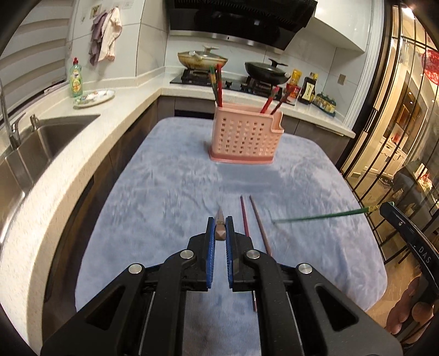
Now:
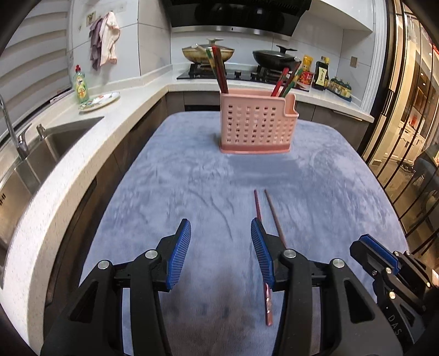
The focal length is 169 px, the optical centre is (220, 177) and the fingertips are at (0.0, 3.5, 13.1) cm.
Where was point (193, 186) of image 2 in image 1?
[187, 189]
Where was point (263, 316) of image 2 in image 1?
[251, 304]
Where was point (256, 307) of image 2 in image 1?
[244, 295]
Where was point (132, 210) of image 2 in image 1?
[130, 209]
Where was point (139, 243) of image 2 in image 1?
[138, 239]
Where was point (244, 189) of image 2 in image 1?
[231, 194]
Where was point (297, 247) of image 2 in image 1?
[277, 246]
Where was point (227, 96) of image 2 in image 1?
[222, 110]
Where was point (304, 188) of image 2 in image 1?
[285, 196]
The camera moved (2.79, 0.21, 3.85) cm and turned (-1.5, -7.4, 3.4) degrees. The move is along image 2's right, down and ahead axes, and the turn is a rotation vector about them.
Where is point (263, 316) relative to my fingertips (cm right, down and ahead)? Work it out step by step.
In image 1: (251, 304)
Lens distortion: too large to triangulate
Estimated depth ≈ 15.7 cm
Right of the camera ≈ 5.6 cm
Down from the camera ≈ 18.0 cm
Offset = (right, down, depth) - fingertips = (5.6, 18.0, 15.7) - (0.0, 3.5, 13.1) = (5.6, 14.5, 2.6) cm
Is that point where the fingertips would close? no
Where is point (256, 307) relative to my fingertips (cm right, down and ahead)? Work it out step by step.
In image 1: (244, 295)
Lens distortion: too large to triangulate
Estimated depth ≈ 16.8 cm
Right of the camera ≈ 4.8 cm
Down from the camera ≈ 16.9 cm
Offset = (right, down, depth) - fingertips = (4.8, 16.9, 16.8) - (0.0, 3.5, 13.1) = (4.8, 13.4, 3.7) cm
Is that point where the fingertips would close? no
